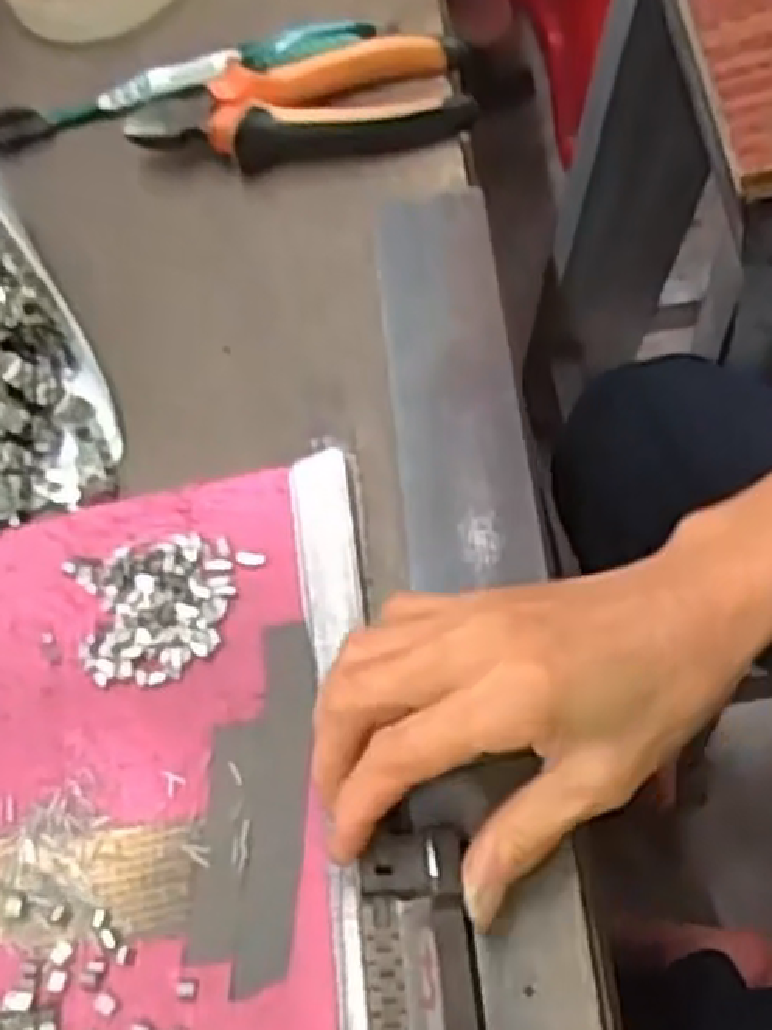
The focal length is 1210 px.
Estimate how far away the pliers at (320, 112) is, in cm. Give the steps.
Edge pixels: (122, 132), (461, 79)
Physical size parallel to the image plane ≈ 15.4 cm
Apparent size = √((461 - 122)² + (132 - 79)²) = 343 px
Distance from the camera = focal length × physical size / apparent size = 1210 × 15.4 / 343 = 54.3 cm
